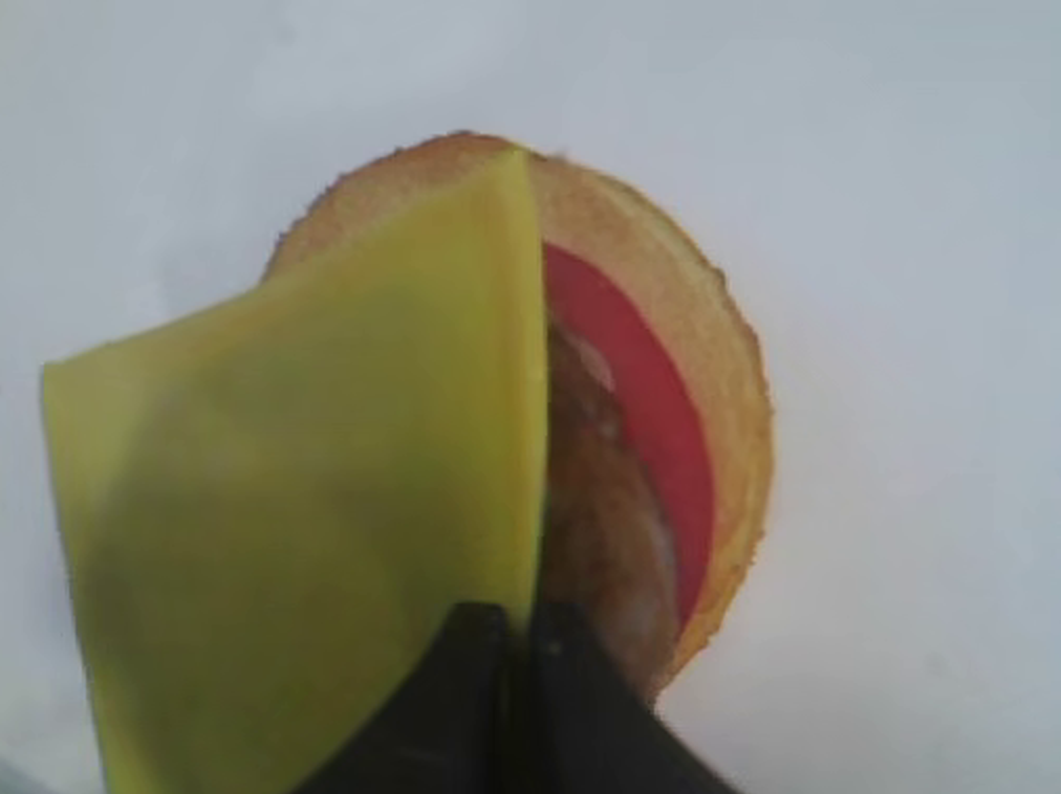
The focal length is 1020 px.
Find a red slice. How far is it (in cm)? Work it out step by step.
Position in the image: (665, 430)
Endpoints: (581, 258), (708, 563)
Size in pixels = sqrt((708 - 581)^2 + (563 - 258)^2) = 330 px
True size: about 4.8 cm
Distance = focal length * true size / size in pixels = 1020 * 4.8 / 330 = 14.8 cm
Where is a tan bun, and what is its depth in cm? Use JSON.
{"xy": [594, 214], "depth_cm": 15.5}
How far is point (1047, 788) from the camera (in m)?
0.153
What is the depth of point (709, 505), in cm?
14.8
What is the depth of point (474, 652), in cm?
10.3
